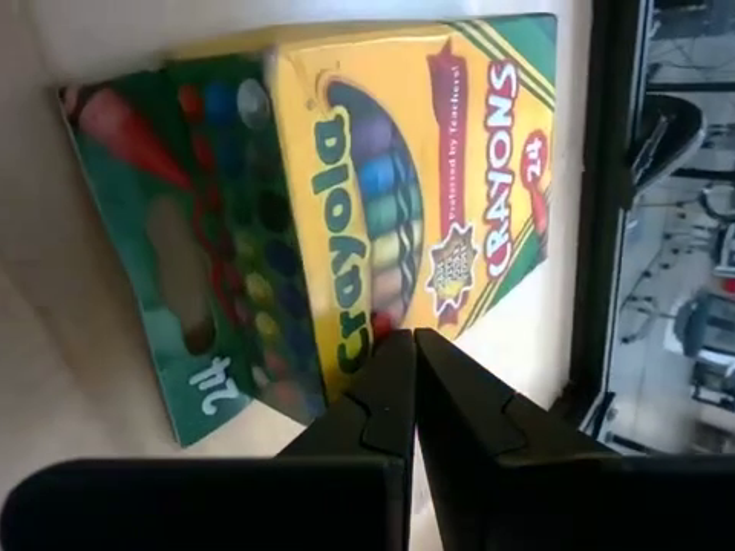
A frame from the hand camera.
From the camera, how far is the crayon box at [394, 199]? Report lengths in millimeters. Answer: Maybe 94 mm.
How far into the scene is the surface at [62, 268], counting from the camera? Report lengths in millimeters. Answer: Approximately 80 mm.
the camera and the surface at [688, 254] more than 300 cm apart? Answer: Yep.
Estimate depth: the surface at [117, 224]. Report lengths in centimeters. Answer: The camera is 8.1 cm from the surface at [117, 224].
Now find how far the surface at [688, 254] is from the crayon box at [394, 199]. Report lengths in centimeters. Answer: 469.4 cm
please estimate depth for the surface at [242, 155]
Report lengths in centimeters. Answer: The surface at [242, 155] sits about 7.5 cm away.
